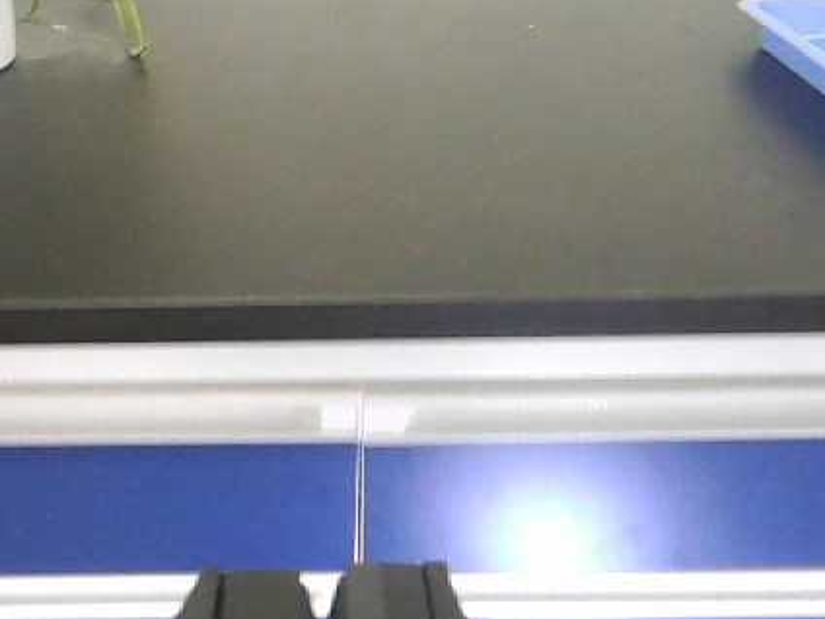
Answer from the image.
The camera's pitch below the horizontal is 31°.
